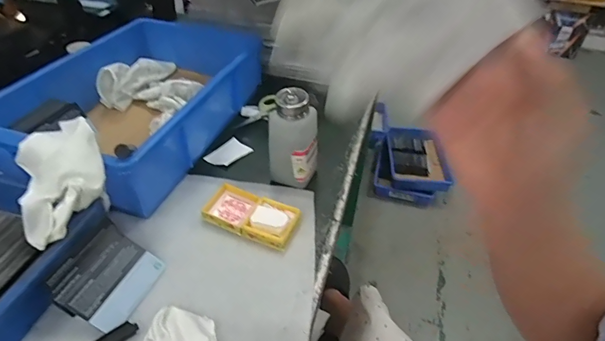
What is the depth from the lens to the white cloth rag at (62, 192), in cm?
39.6
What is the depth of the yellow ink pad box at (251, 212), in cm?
46.7
